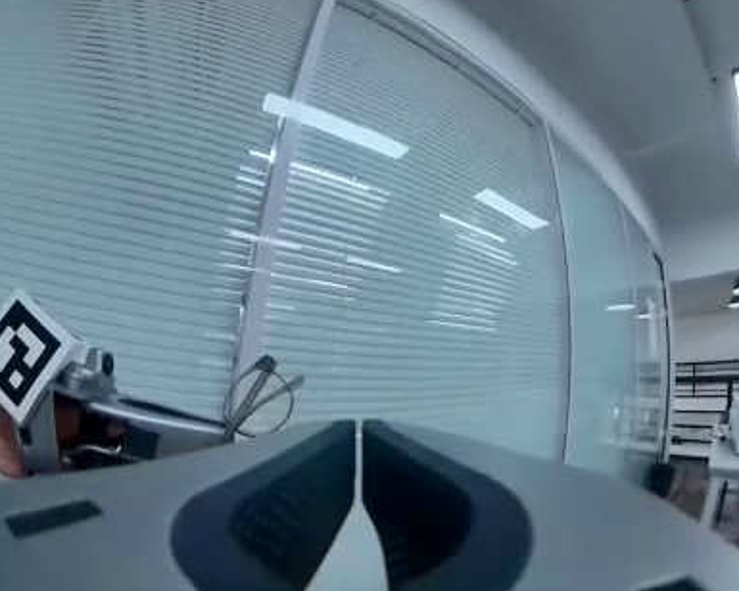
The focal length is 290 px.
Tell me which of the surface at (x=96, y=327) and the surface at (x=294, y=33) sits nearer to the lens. the surface at (x=96, y=327)
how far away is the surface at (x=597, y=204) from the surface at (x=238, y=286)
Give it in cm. approx. 185.2 cm
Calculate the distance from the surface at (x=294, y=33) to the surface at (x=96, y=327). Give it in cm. approx. 79.3 cm
